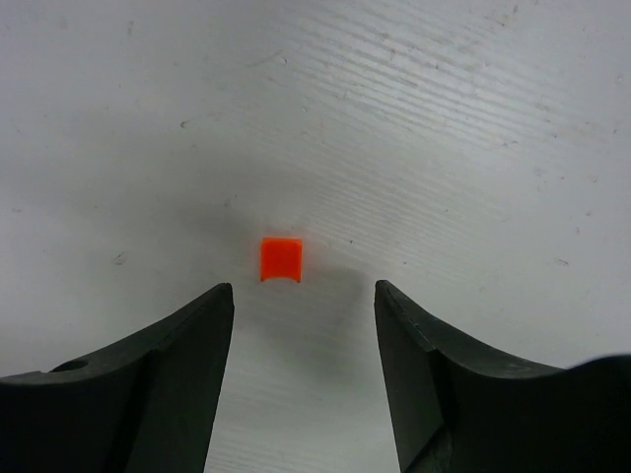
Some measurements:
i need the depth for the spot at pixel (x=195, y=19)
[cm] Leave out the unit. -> 13.7
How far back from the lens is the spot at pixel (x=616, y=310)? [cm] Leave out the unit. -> 17.3
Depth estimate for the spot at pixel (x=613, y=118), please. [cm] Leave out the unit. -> 15.2
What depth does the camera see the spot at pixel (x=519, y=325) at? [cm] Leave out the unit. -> 17.3
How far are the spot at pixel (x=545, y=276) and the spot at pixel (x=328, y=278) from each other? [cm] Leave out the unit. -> 9.4
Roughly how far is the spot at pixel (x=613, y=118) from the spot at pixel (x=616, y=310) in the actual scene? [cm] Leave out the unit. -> 8.5
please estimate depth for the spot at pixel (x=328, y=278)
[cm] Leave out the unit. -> 16.3
